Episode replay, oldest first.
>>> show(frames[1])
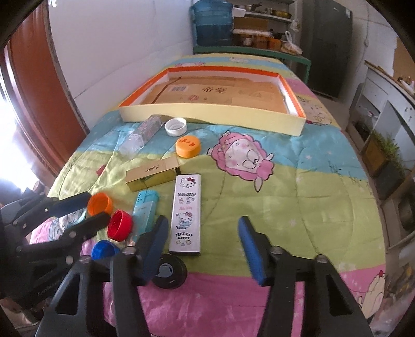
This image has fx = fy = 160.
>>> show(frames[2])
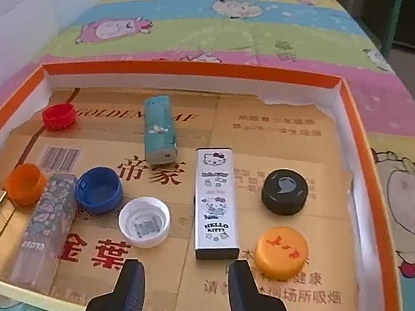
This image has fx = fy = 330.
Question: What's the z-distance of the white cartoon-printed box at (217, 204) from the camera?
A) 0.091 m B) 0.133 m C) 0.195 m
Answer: C) 0.195 m

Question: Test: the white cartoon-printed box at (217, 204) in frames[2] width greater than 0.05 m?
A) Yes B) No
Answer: B) No

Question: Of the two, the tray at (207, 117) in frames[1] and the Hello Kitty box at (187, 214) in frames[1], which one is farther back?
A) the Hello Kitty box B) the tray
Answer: B) the tray

